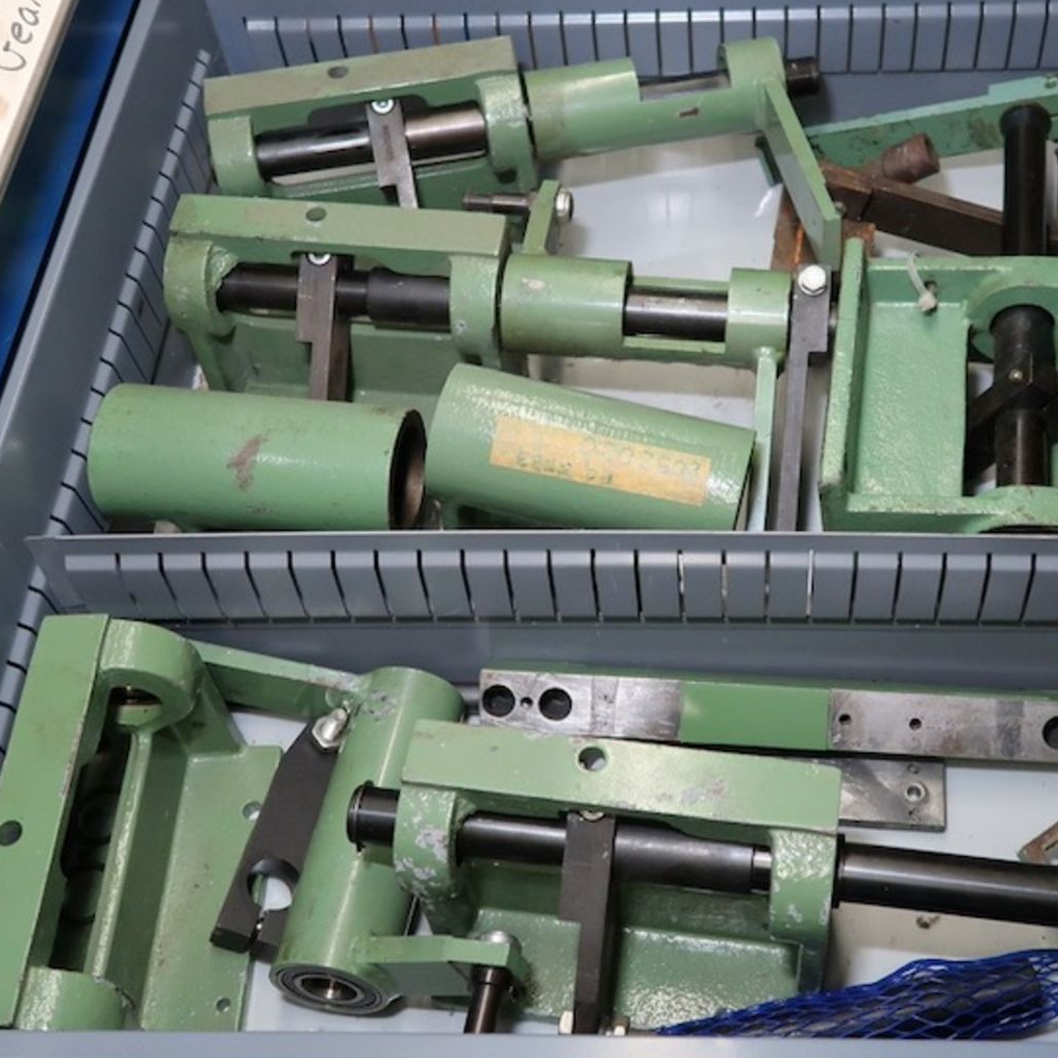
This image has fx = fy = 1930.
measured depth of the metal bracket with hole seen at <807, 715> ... 35.8 inches
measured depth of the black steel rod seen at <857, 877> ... 31.4 inches
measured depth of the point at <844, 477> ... 36.1 inches
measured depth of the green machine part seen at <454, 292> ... 37.9 inches
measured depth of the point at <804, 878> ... 30.8 inches
